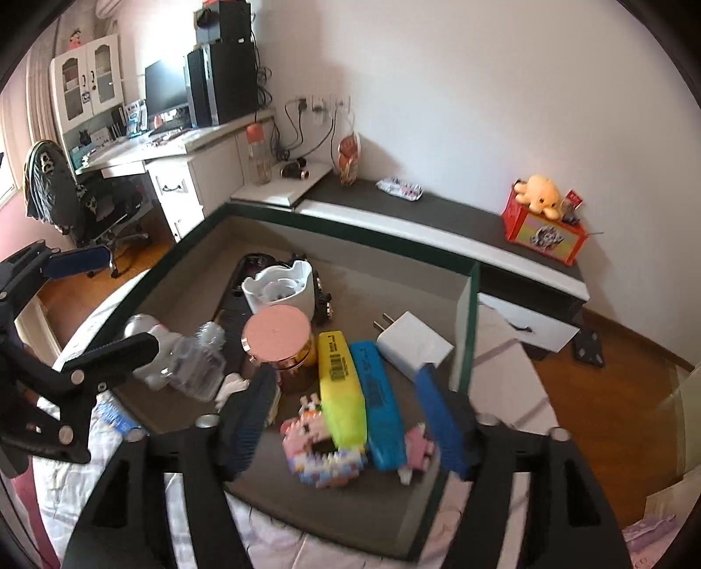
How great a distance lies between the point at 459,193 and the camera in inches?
40.52

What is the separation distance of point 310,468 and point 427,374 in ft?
0.320

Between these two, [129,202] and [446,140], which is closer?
[446,140]

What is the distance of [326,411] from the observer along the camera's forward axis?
15.3cm

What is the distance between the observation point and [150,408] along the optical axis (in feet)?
0.562

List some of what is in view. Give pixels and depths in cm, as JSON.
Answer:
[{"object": "copper-lidded jar", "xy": [278, 342], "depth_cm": 16.4}, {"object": "yellow highlighter", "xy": [341, 385], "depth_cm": 16.3}, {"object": "white charger", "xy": [414, 346], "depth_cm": 19.8}, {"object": "dark green box", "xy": [465, 333], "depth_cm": 18.7}, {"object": "pastel block toy", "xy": [327, 455], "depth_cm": 14.8}]

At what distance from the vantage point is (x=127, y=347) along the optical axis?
9.2cm

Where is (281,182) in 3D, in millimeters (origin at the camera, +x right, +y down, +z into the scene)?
(-264, -484, 1020)

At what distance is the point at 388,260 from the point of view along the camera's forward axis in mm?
255

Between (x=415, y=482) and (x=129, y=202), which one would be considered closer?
(x=415, y=482)

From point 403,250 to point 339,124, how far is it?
40.83 inches

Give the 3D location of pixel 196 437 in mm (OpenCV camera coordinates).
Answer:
(-44, 41, 64)

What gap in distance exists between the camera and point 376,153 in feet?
3.424

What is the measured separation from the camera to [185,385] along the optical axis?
0.166 meters

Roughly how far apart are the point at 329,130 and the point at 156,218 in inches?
62.91

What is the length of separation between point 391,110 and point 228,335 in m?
1.071

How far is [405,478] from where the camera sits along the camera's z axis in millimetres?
143

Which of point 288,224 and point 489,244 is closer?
point 288,224
